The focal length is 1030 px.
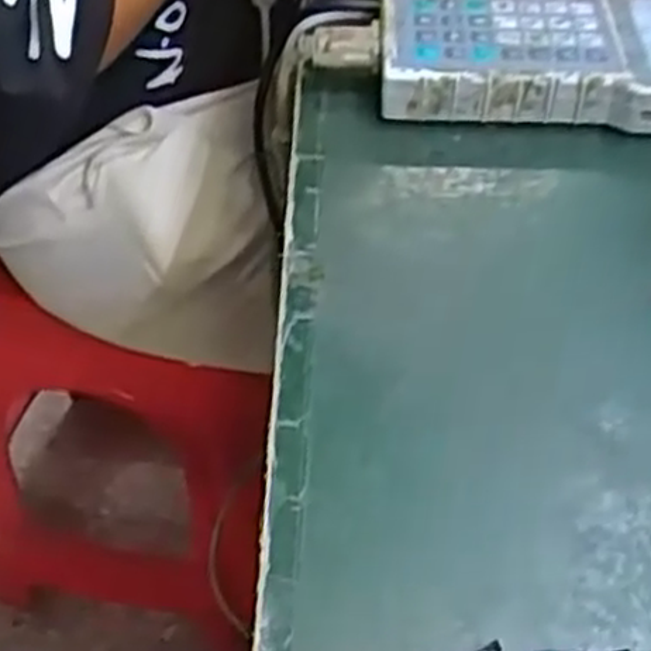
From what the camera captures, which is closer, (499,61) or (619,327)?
(619,327)

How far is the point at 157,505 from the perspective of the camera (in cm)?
127.5

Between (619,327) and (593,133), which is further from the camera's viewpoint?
(593,133)

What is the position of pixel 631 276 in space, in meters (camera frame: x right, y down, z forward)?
(0.140, -0.022, 0.464)

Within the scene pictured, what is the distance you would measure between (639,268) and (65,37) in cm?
32.6

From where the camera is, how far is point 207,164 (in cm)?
71.3

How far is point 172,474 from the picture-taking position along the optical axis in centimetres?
127.3

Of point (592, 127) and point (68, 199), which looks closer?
point (592, 127)

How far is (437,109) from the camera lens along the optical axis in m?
0.529

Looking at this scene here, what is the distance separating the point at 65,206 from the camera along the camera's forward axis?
73.1 centimetres

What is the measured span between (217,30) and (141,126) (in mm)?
126

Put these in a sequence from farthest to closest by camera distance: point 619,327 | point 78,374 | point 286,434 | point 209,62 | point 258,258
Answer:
point 78,374, point 209,62, point 258,258, point 619,327, point 286,434

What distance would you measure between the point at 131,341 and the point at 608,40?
0.416 meters

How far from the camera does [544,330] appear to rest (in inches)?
17.42

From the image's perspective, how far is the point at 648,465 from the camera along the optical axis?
0.397 metres

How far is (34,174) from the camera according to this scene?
70.5cm

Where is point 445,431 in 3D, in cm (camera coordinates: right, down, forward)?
(4.7, 4.2, 40.2)

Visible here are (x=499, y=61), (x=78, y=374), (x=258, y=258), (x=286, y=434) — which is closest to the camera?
(x=286, y=434)

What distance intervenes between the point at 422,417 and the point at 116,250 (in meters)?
0.373

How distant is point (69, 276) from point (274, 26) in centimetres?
23.1

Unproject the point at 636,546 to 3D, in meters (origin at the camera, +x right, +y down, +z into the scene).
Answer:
(0.112, 0.080, 0.365)

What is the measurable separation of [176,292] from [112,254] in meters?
0.054

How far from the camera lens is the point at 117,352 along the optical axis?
856 millimetres
